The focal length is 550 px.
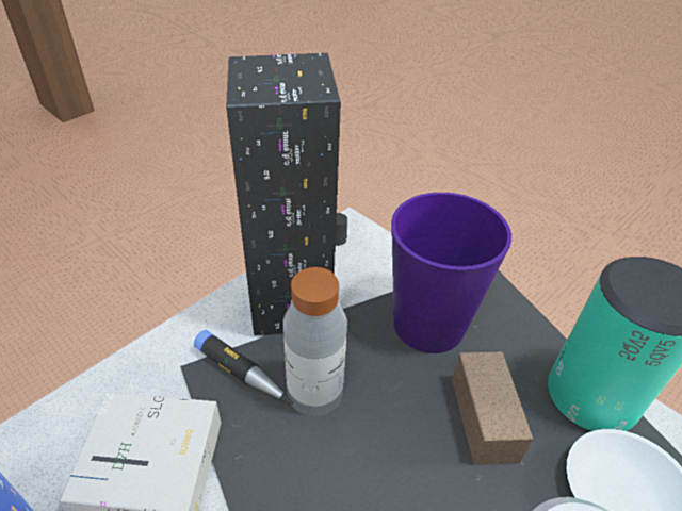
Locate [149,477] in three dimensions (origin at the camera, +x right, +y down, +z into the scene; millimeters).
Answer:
(-121, 140, 342)

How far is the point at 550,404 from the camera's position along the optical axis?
42.9cm

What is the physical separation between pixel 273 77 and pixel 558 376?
29.3 cm

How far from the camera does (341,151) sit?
74.41 inches

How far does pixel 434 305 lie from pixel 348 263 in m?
0.145

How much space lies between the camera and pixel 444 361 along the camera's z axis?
1.488 ft

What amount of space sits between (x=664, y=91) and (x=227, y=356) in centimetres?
240.4

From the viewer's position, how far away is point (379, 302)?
19.57 inches

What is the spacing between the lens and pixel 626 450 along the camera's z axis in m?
0.396

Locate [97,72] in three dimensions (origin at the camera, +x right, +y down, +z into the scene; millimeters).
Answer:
(-1030, -772, 2277)

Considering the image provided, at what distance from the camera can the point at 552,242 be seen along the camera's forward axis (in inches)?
62.44

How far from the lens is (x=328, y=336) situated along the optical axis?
35.3cm

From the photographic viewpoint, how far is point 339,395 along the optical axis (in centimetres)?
41.2

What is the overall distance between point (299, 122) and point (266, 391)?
203 mm

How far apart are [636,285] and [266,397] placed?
265 millimetres

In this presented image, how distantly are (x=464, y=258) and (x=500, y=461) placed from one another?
0.515ft

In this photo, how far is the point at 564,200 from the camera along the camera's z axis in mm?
1727

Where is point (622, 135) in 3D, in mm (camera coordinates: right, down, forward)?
(992, -423, 2012)
